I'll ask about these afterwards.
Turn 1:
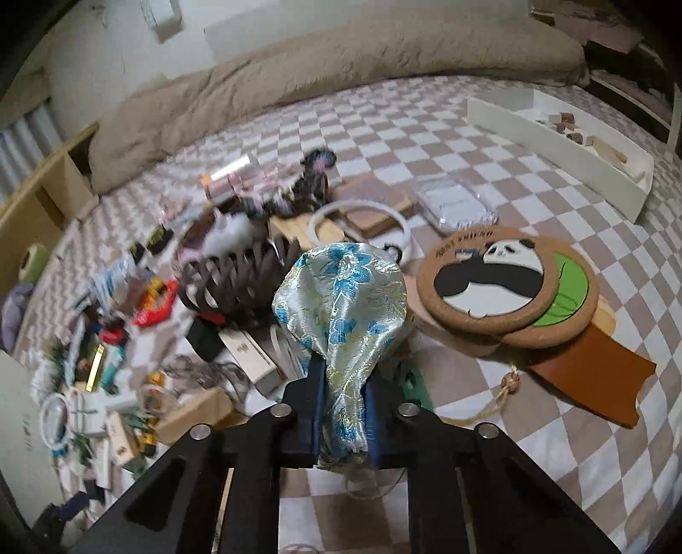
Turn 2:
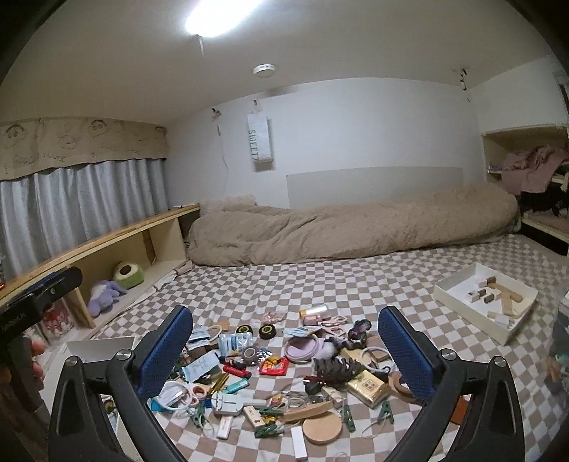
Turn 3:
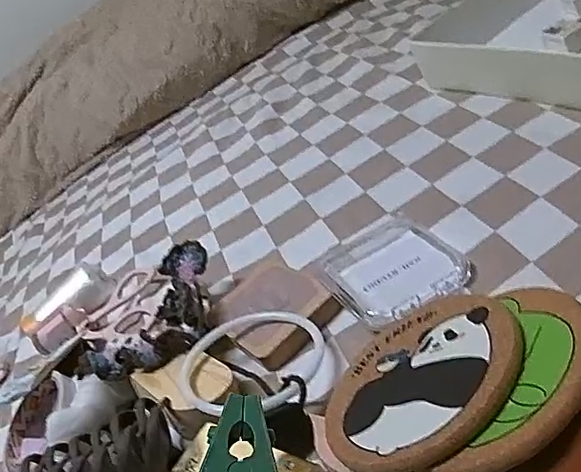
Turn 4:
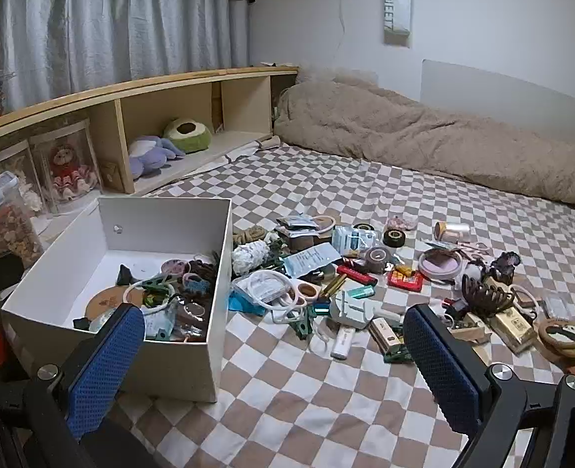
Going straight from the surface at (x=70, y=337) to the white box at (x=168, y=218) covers 12 inches.
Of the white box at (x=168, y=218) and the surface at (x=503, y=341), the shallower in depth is the surface at (x=503, y=341).
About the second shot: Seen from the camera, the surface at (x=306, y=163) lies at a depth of 48 inches.
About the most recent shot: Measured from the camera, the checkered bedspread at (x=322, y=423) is 12 inches away.
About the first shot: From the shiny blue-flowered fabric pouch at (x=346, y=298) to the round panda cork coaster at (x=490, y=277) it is 4 inches.
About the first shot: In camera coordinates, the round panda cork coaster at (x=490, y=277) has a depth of 6 inches.
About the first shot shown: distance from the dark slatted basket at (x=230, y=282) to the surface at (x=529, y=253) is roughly 8 inches
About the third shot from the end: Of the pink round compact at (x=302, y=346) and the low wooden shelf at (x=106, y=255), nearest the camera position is the pink round compact.
